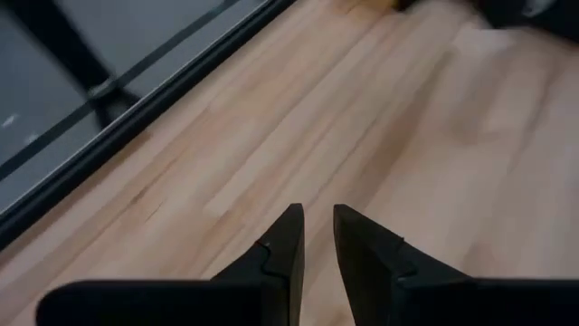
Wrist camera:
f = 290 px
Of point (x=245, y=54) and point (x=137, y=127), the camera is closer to point (x=137, y=127).
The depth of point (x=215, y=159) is 35 centimetres.
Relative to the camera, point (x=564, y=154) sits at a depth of 35 centimetres.
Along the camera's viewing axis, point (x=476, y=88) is 40 centimetres out.
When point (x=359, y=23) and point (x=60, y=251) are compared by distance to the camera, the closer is point (x=60, y=251).
